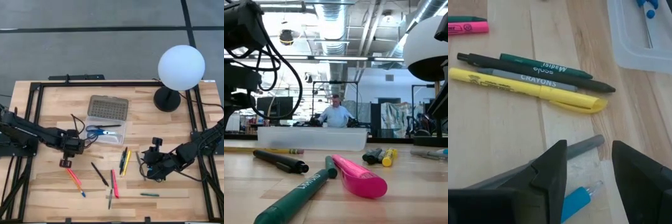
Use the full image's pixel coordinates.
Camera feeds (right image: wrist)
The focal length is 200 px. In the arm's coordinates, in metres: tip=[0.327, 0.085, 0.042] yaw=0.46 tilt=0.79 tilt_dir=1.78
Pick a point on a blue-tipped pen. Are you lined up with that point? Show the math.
Blue-tipped pen: at (577, 200)
Spot straight below the gripper: (566, 164)
Error right in the picture: about 0.006 m
Error up in the picture: about -0.026 m
Picture right, in the arm's axes = (cos(yaw), sin(yaw)) = (cos(0.46), sin(0.46)) = (0.896, 0.444)
Picture up, in the arm's axes = (-sin(yaw), cos(yaw)) = (-0.444, 0.896)
Move = error right * picture right + error up * picture up = 0.006 * (0.896, 0.444) + (-0.026) * (-0.444, 0.896) = (0.017, -0.021) m
Target = tip + move = (0.327, 0.085) + (0.017, -0.021) = (0.344, 0.064) m
Length of the move = sqrt(0.017^2 + (-0.021)^2) = 0.027 m
Lined up (within 0.02 m)? 0.027 >= 0.02, so no
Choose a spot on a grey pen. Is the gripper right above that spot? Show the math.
Grey pen: at (577, 147)
Spot straight below the gripper: (566, 164)
Error right in the picture: about 0.008 m
Error up in the picture: about 0.015 m
Picture right, in the arm's axes = (cos(yaw), sin(yaw)) = (cos(0.46), sin(0.46)) = (0.896, 0.444)
Picture up, in the arm's axes = (-sin(yaw), cos(yaw)) = (-0.444, 0.896)
Move = error right * picture right + error up * picture up = 0.008 * (0.896, 0.444) + 0.015 * (-0.444, 0.896) = (0.001, 0.017) m
Target = tip + move = (0.327, 0.085) + (0.001, 0.017) = (0.328, 0.102) m
Length of the move = sqrt(0.001^2 + 0.017^2) = 0.017 m
Lined up (within 0.02 m)? 0.017 < 0.02, so yes
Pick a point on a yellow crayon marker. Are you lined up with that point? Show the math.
Yellow crayon marker: at (524, 89)
Spot straight below the gripper: (566, 164)
Error right in the picture: about -0.039 m
Error up in the picture: about 0.062 m
Picture right, in the arm's axes = (cos(yaw), sin(yaw)) = (cos(0.46), sin(0.46)) = (0.896, 0.444)
Picture up, in the arm's axes = (-sin(yaw), cos(yaw)) = (-0.444, 0.896)
Move = error right * picture right + error up * picture up = -0.039 * (0.896, 0.444) + 0.062 * (-0.444, 0.896) = (-0.062, 0.038) m
Target = tip + move = (0.327, 0.085) + (-0.062, 0.038) = (0.265, 0.123) m
Length of the move = sqrt((-0.062)^2 + 0.038^2) = 0.073 m
Lined up (within 0.02 m)? 0.073 >= 0.02, so no
